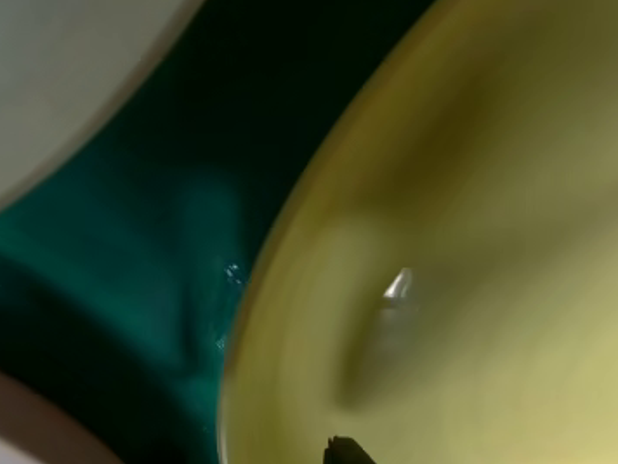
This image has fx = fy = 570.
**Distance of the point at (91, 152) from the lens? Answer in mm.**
approx. 79 mm

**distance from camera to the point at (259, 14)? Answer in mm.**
approx. 70 mm

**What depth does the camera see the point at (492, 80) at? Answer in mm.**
approx. 75 mm

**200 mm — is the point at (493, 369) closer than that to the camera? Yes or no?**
yes

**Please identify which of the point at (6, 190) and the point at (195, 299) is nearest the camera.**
the point at (6, 190)

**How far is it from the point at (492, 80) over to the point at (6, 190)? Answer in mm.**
approx. 62 mm

